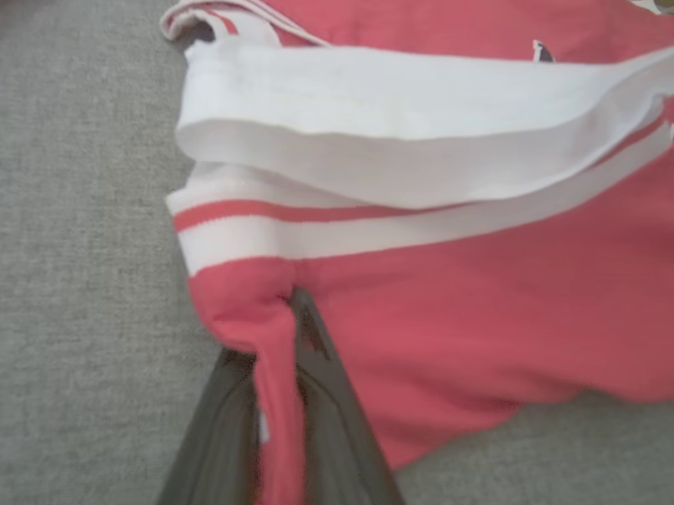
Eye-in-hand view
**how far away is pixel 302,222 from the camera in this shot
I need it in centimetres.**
I'd say 10.0 cm.

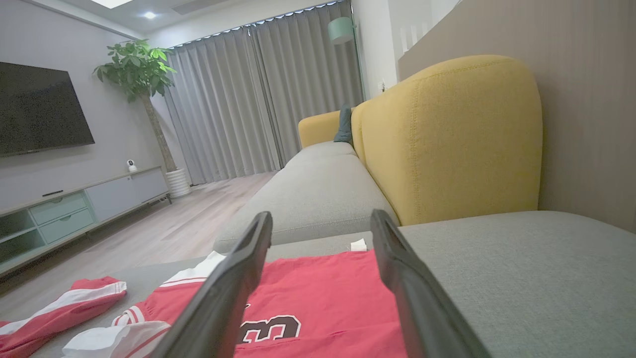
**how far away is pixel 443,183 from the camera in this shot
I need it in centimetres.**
I'd say 56.0 cm.

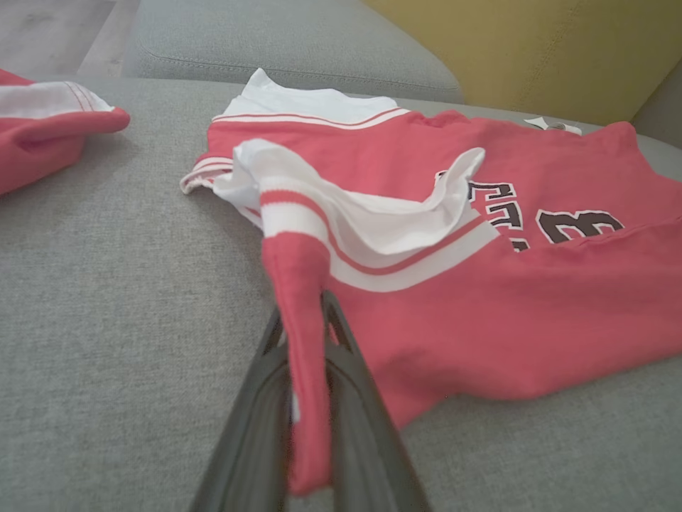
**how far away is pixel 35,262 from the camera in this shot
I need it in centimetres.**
I'd say 12.9 cm.

